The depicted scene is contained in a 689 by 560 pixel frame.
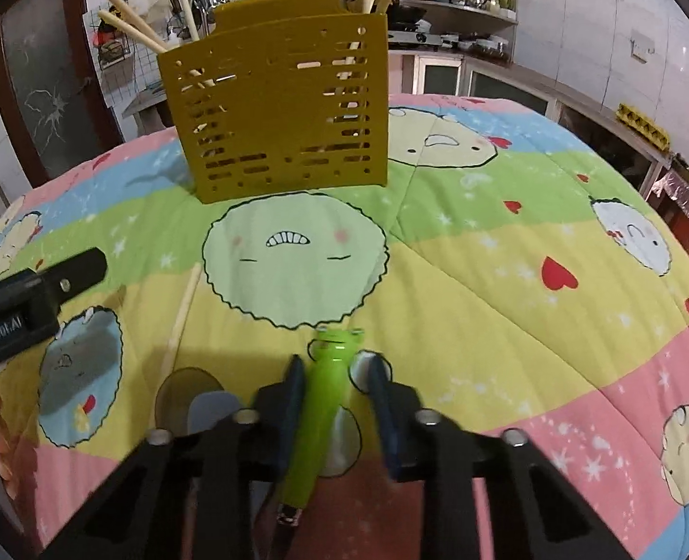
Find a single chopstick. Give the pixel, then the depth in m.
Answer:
(182, 316), 0.142 m

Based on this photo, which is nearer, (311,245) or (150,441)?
(150,441)

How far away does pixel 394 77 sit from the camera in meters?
1.098

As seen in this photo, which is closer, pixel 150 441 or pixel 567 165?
pixel 150 441

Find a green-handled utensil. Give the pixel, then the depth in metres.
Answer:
[322,402], 0.108 metres

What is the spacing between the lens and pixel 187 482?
60 millimetres

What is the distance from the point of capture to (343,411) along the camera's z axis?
0.112 metres

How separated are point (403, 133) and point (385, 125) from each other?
97 millimetres

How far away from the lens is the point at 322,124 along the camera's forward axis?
0.179 meters

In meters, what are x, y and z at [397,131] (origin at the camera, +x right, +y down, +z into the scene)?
(0.055, -0.151, 0.269)

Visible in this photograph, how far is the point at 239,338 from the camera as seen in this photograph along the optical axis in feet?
0.438

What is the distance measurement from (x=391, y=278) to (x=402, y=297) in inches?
0.53

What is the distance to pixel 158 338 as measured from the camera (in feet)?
0.434

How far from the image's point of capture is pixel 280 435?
73 mm

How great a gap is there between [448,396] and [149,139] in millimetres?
469

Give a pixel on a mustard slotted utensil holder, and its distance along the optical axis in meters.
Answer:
(282, 115), 0.171 meters

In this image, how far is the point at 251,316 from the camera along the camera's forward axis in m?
0.141

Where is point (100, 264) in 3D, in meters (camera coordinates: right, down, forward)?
(-0.125, -0.008, 0.113)

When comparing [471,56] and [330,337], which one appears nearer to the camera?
[330,337]

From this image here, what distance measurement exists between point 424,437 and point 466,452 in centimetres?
1.4
